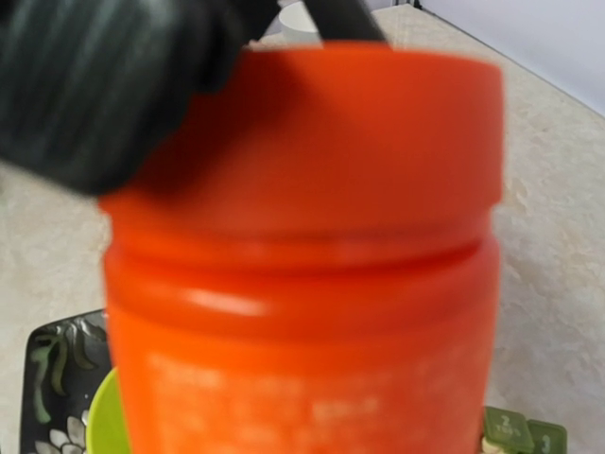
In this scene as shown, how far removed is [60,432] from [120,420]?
0.058 metres

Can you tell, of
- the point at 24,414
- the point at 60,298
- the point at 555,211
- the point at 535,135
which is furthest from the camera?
the point at 535,135

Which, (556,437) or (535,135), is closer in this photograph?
(556,437)

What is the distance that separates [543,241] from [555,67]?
1.146ft

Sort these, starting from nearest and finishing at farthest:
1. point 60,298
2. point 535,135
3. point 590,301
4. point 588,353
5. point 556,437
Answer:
1. point 556,437
2. point 588,353
3. point 590,301
4. point 60,298
5. point 535,135

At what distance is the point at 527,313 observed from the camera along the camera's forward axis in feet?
1.168

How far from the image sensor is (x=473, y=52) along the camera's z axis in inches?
25.95

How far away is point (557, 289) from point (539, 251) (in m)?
0.043

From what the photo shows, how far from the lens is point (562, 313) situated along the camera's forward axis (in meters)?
0.353

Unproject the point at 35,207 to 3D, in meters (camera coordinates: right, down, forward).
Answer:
(-0.276, -0.021, 0.470)

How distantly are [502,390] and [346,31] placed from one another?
0.300m

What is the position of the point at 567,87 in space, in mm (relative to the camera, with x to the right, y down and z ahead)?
(379, -196, 610)

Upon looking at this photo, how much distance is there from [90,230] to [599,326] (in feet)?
1.500

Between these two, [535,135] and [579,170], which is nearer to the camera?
[579,170]

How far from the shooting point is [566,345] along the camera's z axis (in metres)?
0.334

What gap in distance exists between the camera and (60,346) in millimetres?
330

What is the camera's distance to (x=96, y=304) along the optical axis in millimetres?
381

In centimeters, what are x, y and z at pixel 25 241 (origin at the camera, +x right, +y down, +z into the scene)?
(-26.8, 1.4, 43.6)

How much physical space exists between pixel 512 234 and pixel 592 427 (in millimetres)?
183

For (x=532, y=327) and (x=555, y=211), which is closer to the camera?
(x=532, y=327)

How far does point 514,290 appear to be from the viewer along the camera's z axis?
1.218 feet

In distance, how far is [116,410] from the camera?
27.0 cm

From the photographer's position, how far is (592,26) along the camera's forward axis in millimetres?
536
